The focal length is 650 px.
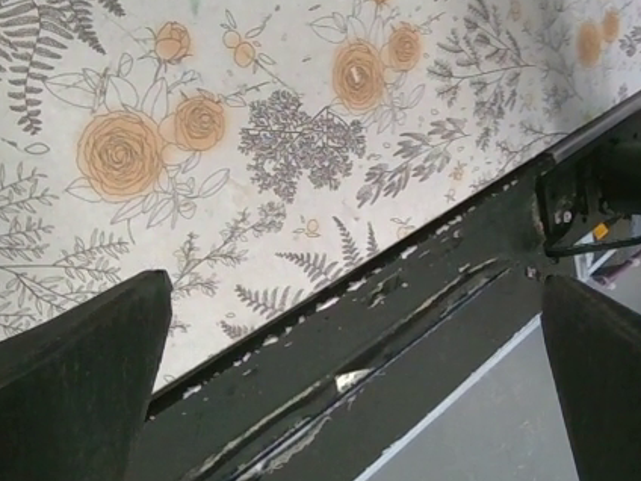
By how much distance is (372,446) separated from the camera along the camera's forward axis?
16.73 inches

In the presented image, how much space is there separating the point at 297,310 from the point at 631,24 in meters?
0.42

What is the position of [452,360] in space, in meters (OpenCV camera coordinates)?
(0.095, 0.085, 0.465)

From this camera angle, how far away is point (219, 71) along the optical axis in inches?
12.56

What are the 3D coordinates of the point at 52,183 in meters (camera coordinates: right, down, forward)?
(-0.112, -0.024, 0.280)

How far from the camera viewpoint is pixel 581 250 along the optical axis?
0.53m

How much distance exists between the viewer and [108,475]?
12.0cm

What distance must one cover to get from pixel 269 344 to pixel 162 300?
0.722 feet

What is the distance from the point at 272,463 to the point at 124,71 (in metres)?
0.22

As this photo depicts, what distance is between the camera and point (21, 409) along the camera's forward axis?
9.0 centimetres

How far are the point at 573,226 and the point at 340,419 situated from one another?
263 millimetres

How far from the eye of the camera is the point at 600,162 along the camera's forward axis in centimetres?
53.4

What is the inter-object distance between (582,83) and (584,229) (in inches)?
4.84

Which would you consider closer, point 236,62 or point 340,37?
point 236,62

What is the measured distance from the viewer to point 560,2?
488 millimetres

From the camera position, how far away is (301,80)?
0.35 metres

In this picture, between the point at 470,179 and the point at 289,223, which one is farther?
the point at 470,179

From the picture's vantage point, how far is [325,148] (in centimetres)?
36.8

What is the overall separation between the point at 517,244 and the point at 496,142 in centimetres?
8.6

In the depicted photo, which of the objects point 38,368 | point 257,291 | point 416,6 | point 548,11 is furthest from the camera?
point 548,11

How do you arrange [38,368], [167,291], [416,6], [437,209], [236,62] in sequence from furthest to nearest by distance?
[437,209] → [416,6] → [236,62] → [167,291] → [38,368]

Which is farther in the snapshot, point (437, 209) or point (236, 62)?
point (437, 209)

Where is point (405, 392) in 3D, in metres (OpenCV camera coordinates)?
(0.058, 0.101, 0.437)
